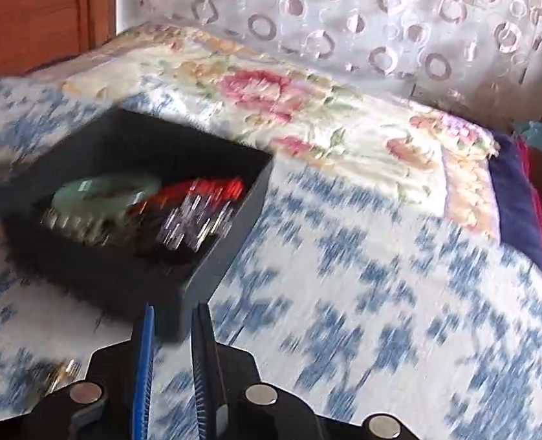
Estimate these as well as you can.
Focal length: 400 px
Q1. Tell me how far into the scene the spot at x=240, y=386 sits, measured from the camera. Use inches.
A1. 3.4in

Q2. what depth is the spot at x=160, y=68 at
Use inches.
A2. 44.6in

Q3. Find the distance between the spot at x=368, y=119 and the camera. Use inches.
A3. 44.8in

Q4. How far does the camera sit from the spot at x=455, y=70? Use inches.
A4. 70.5in

